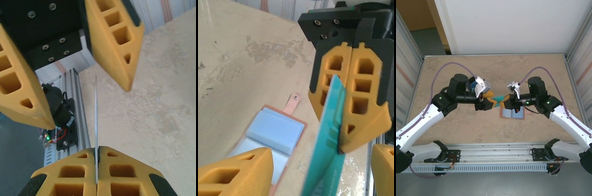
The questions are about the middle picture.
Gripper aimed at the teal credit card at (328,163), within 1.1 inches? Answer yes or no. Yes.
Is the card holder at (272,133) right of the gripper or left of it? In this image, the card holder at (272,133) sits on the gripper's left.
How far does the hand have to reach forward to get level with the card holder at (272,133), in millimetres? To be level with the card holder at (272,133), the gripper must still advance 228 millimetres.
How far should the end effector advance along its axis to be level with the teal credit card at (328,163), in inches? The forward offset of the teal credit card at (328,163) from the gripper's fingertips along the gripper's pointing direction is 0.2 inches.
